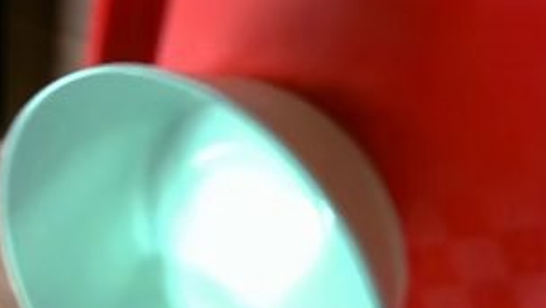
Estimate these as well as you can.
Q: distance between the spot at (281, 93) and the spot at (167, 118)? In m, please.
~0.041 m.
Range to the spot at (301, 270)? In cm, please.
~17.9 cm.
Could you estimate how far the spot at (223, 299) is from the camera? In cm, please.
~19.6 cm.
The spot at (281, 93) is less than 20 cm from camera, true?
Yes.
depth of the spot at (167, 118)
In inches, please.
~6.9 in.
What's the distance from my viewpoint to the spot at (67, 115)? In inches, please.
~6.0 in.
